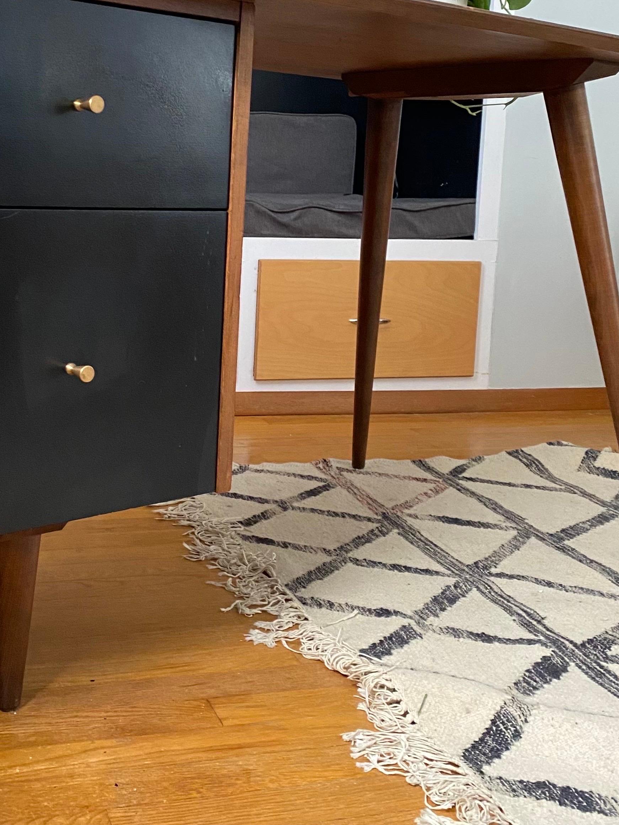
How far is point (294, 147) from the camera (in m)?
2.500
